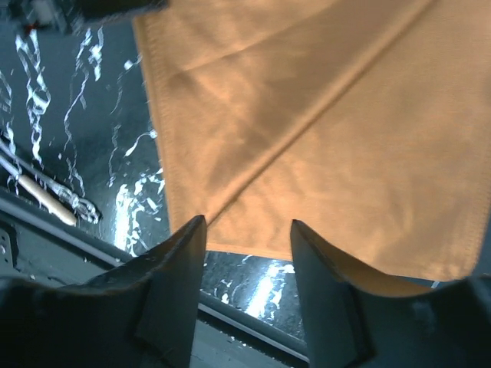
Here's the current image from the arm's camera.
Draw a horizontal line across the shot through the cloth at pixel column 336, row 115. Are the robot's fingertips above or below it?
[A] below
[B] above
[A] below
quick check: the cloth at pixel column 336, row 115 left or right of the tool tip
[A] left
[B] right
[B] right
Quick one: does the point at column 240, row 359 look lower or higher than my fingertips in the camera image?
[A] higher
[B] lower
[B] lower
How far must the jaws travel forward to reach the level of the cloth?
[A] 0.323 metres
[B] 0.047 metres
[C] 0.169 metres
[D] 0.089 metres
[D] 0.089 metres
